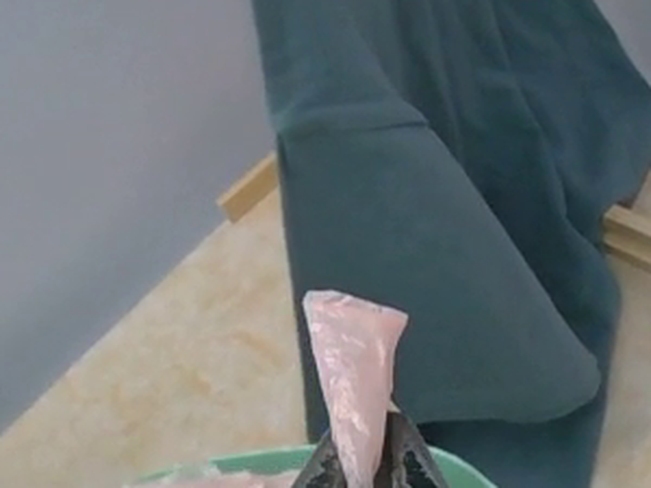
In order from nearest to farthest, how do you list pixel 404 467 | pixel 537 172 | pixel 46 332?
pixel 404 467
pixel 537 172
pixel 46 332

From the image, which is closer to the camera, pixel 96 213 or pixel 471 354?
pixel 471 354

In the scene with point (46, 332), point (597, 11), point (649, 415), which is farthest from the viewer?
point (46, 332)

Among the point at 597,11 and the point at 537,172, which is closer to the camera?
the point at 537,172

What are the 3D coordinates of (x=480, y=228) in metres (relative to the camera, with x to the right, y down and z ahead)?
(0.070, -0.006, 0.417)

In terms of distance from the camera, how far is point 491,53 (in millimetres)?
640

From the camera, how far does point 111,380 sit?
77.4 cm

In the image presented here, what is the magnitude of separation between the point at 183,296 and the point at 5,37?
24.6 centimetres

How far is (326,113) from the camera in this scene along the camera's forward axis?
0.36 metres

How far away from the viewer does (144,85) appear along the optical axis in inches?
33.16

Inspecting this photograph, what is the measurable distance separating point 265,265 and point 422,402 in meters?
0.35

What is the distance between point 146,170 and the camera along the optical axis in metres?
0.87

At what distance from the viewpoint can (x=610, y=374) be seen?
569mm

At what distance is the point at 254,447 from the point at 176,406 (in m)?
0.09

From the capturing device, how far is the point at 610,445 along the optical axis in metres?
0.54

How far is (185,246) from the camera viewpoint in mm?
872

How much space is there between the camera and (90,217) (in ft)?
2.79

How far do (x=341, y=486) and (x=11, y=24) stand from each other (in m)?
0.72

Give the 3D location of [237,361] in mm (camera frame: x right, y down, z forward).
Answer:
(-66, 91, 725)

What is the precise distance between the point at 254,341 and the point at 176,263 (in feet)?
0.54

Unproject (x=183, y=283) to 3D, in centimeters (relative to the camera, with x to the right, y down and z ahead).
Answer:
(-12.2, 3.5, 82.7)

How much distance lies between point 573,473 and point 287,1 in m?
0.33

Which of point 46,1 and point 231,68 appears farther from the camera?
point 231,68
